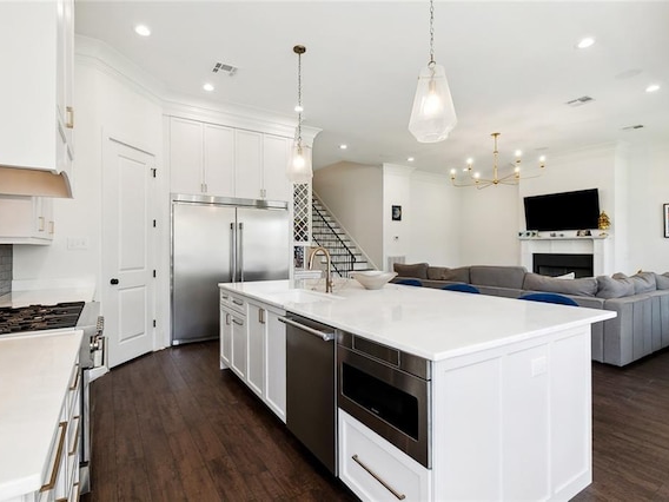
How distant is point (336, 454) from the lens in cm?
182

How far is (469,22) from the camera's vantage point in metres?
3.07

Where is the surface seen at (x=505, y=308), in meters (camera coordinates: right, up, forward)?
(0.97, -0.33, 2.09)

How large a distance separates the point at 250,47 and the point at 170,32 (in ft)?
2.30

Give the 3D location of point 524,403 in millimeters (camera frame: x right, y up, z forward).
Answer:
(817, -657, 1584)

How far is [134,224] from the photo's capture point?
3.92 metres

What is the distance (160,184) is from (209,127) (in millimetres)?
1040

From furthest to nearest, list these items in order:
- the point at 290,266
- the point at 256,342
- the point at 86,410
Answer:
the point at 290,266, the point at 256,342, the point at 86,410

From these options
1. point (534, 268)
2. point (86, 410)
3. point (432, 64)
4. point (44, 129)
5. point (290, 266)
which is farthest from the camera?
point (534, 268)

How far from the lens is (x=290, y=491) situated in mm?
1859

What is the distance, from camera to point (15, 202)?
2189 mm

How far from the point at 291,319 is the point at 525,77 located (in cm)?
384

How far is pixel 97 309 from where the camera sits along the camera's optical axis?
6.85 feet

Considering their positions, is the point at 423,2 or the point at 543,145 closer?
the point at 423,2

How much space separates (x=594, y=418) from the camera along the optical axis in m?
2.74

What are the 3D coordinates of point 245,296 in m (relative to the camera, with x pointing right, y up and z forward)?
(-0.71, -0.36, 2.86)

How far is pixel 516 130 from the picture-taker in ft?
19.5

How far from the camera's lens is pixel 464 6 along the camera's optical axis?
112 inches

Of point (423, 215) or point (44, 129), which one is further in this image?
point (423, 215)

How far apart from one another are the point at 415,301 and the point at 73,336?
187 centimetres

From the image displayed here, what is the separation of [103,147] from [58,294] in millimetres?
1541

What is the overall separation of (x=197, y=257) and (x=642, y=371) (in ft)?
16.7

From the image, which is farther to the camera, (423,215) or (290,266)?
(423,215)
